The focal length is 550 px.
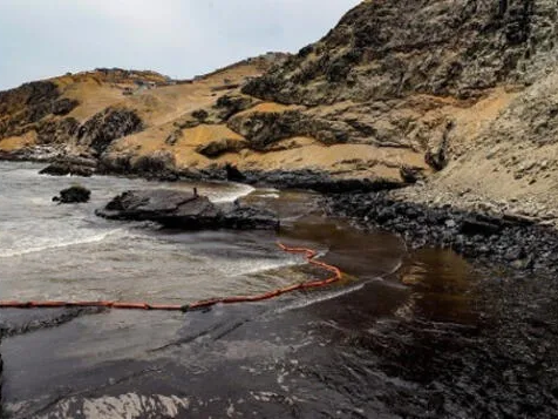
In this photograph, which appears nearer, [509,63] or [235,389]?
[235,389]

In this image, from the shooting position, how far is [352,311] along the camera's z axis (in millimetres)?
12043

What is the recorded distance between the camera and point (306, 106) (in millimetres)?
50343

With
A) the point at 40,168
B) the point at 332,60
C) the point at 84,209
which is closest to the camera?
the point at 84,209

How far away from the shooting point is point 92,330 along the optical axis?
10.6 metres

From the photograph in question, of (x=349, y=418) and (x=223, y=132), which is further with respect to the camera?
(x=223, y=132)

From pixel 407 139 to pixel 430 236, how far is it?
21528 mm

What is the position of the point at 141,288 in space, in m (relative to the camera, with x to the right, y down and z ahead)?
(-3.36, 1.92, 13.61)

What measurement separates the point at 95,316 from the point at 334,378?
5413 mm

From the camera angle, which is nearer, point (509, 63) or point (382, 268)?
point (382, 268)

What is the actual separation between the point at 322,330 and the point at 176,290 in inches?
170

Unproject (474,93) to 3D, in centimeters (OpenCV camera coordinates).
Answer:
(1462, -870, 4060)

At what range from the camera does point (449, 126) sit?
126ft

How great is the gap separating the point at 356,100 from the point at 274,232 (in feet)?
90.3

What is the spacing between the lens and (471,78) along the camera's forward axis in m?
41.2

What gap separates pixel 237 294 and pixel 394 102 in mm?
34951

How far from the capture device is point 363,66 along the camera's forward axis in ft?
160

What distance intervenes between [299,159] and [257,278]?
99.6ft

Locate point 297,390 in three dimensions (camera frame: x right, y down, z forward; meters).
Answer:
(0.27, 2.70, 8.23)

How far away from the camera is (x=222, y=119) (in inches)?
2187

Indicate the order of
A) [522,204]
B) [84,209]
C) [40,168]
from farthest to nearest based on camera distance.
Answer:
[40,168], [84,209], [522,204]

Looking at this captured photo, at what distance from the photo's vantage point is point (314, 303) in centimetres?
1268

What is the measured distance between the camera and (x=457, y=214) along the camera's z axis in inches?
917
